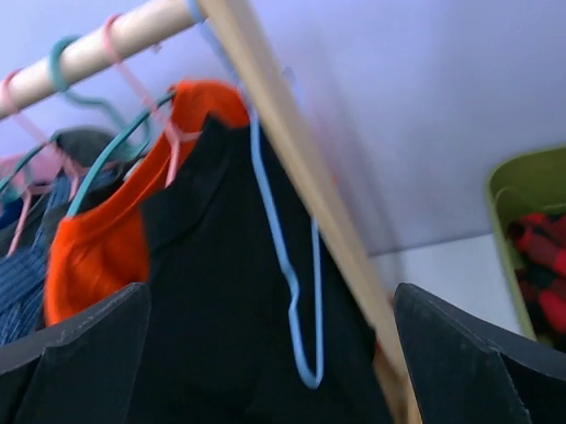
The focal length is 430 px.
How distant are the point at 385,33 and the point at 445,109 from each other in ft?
0.464

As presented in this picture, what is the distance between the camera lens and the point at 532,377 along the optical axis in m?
0.069

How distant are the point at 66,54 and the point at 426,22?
41.6 cm

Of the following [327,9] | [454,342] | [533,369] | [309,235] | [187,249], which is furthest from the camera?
[327,9]

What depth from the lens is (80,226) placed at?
0.346 metres

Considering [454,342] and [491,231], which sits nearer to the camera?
[454,342]

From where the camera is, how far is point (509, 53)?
55.4 centimetres

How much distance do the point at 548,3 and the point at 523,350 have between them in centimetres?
56.9

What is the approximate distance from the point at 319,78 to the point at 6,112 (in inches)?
15.13

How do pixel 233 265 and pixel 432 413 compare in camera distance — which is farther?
pixel 233 265

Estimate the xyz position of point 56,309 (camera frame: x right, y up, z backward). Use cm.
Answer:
(-17.9, -7.7, -33.2)

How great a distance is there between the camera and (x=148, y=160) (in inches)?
16.15

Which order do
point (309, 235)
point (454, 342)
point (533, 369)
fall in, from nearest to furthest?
point (533, 369), point (454, 342), point (309, 235)

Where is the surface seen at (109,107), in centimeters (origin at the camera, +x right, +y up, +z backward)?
(-27.1, 16.2, -67.1)

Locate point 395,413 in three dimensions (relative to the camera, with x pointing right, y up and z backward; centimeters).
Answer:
(14.3, -25.7, -53.3)

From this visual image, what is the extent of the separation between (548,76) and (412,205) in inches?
10.56

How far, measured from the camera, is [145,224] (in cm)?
32.0

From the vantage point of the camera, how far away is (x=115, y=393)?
11.2 cm

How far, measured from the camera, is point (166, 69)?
63.2 cm

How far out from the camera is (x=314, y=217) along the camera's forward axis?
411mm

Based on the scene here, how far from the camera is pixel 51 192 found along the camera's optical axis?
47.4 centimetres

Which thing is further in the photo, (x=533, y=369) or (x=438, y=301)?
(x=438, y=301)

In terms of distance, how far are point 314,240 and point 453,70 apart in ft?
1.065
